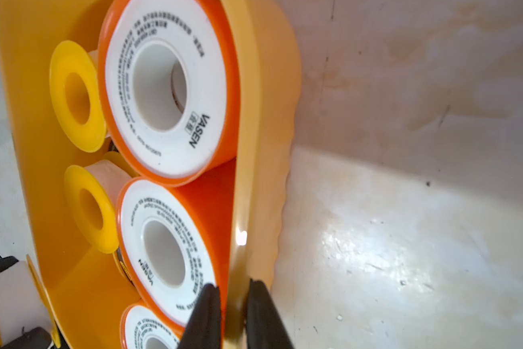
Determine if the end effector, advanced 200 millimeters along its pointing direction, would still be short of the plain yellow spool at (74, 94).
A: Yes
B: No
B
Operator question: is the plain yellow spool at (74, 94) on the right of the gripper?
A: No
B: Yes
A
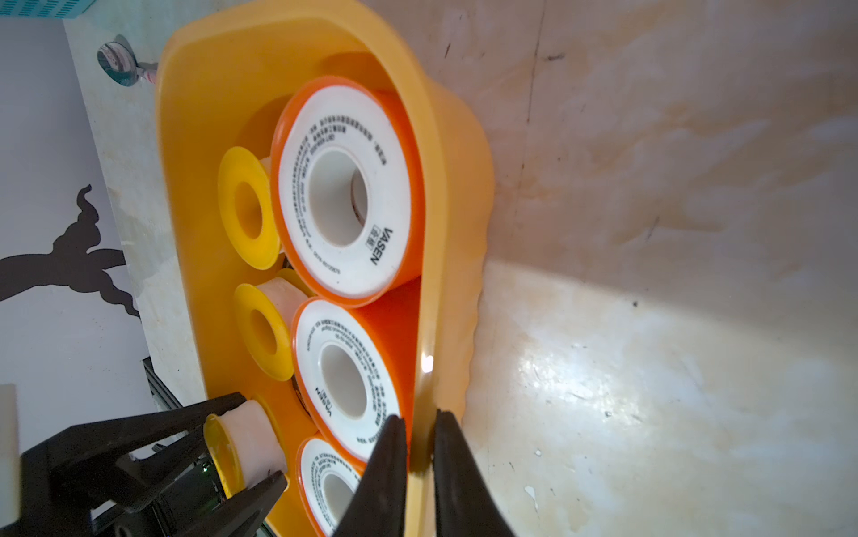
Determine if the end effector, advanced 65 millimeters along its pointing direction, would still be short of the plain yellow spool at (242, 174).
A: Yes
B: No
A
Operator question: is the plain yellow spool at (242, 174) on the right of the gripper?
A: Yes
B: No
B
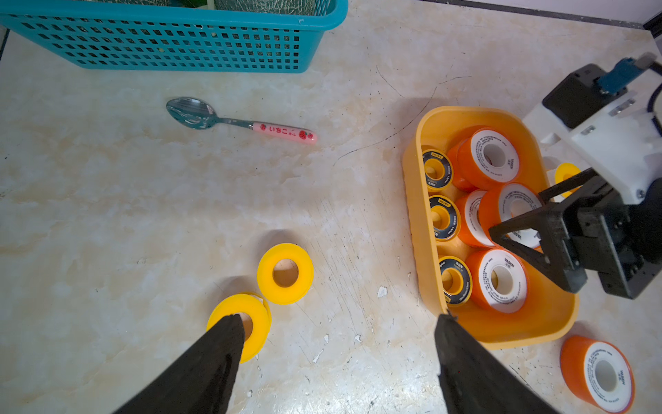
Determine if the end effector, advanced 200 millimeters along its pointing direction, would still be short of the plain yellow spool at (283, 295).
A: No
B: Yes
A
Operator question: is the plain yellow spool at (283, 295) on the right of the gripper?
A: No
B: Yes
A
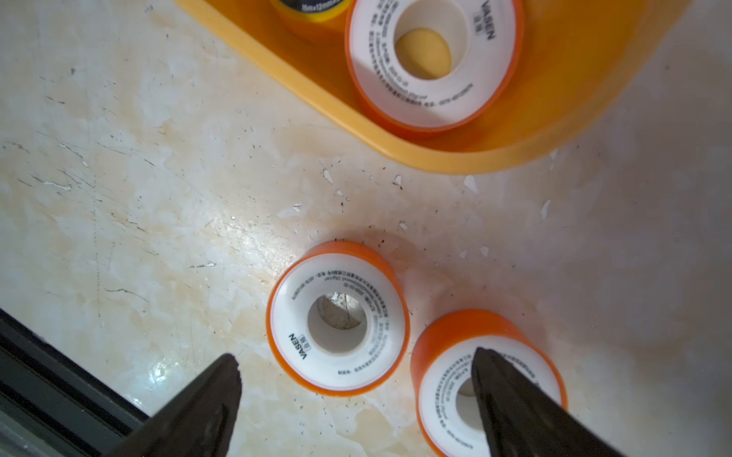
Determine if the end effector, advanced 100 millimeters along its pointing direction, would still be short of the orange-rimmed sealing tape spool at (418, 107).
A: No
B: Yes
A
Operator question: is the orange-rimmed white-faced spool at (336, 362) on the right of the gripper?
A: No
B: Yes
A
